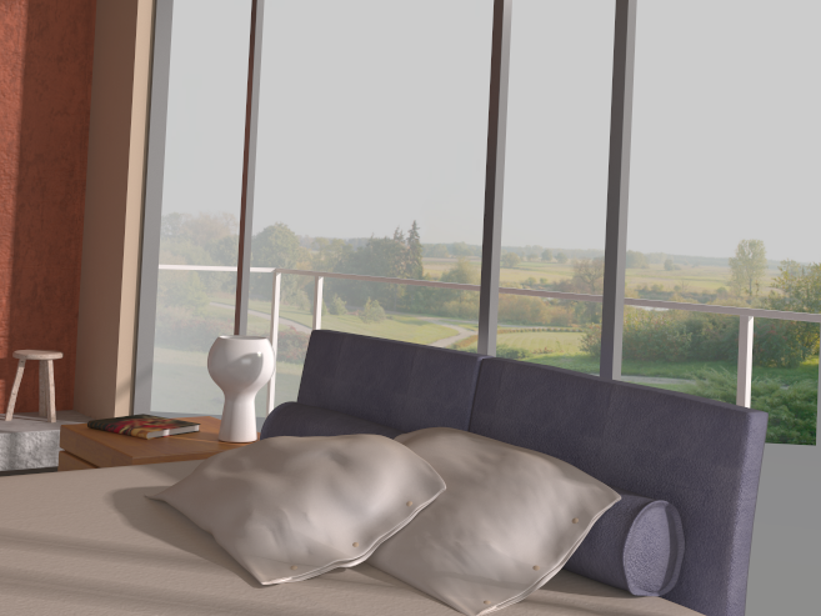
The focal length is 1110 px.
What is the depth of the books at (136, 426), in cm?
379.0
